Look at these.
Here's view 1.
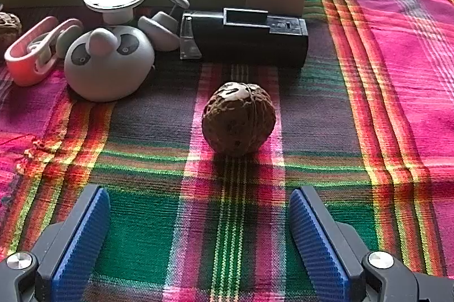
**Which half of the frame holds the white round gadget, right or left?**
left

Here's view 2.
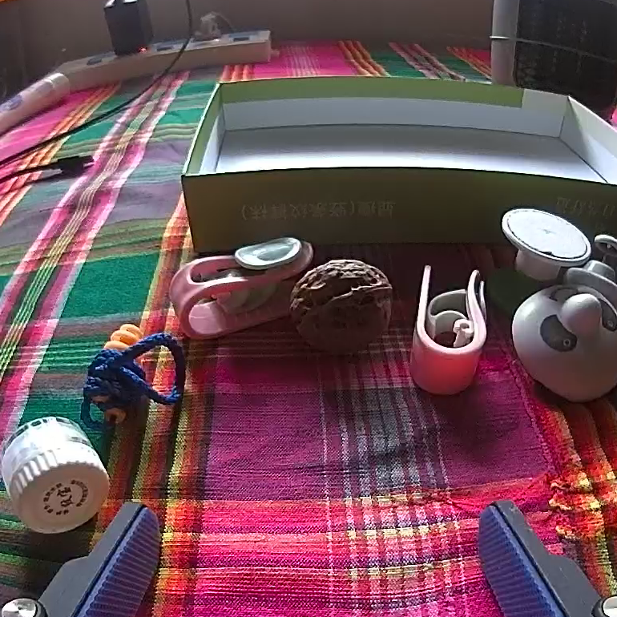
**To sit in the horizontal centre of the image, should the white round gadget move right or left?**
right

